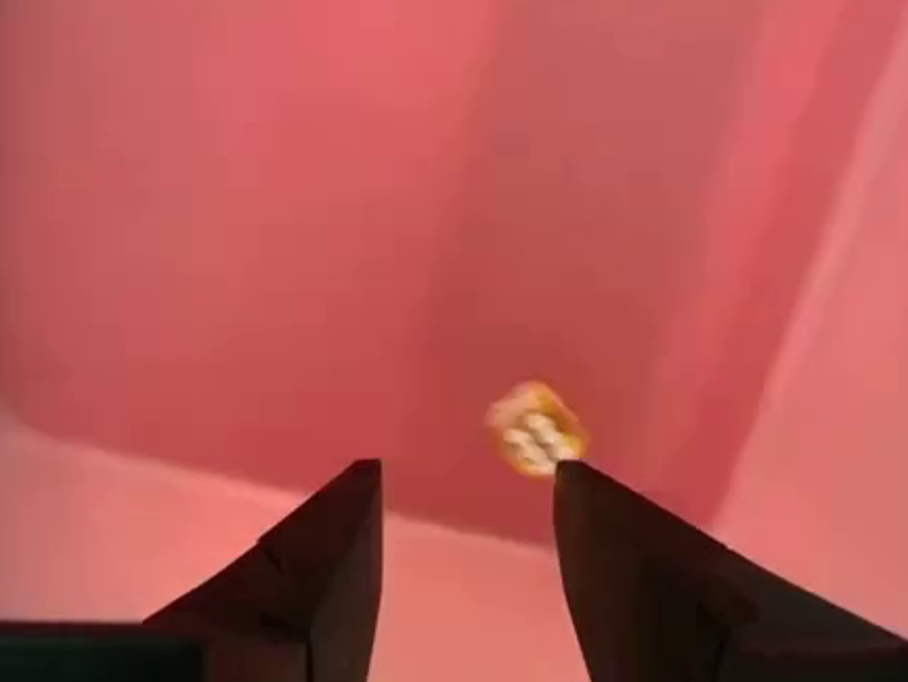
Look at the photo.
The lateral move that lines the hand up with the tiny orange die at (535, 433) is 2 cm right.
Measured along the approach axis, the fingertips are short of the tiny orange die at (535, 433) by 5 cm.
